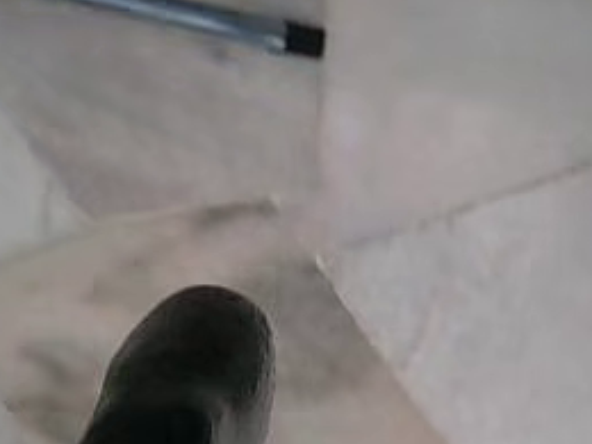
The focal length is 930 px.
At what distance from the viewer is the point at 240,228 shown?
2.319ft

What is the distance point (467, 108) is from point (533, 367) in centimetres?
18.9

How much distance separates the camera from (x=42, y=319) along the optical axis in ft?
2.563

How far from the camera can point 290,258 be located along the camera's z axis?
694 mm

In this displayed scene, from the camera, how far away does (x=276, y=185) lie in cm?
69.5

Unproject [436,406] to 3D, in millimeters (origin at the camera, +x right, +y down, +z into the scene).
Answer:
(102, 136, 661)

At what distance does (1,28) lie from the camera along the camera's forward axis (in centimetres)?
77.6

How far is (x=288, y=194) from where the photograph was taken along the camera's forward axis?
0.692m

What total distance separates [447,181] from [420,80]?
0.073 m

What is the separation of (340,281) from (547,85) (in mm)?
204

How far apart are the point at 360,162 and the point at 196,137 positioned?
130mm

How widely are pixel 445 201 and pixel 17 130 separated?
0.357 m

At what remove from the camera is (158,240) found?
2.402 ft

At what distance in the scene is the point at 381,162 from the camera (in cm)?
66.7

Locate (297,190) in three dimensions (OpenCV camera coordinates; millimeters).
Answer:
(2, -22, 690)

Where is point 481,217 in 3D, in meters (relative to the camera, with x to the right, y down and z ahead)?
(0.131, -0.003, 0.643)

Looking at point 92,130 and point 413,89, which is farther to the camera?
point 92,130

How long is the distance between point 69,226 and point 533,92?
1.250ft

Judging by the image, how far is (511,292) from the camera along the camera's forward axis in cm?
63.8
